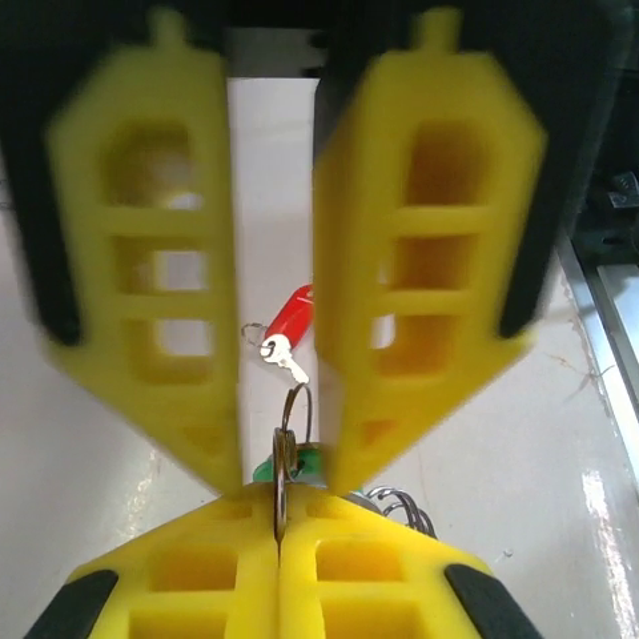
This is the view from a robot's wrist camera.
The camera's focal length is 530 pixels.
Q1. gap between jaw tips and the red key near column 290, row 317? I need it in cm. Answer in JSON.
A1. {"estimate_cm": 22.0}

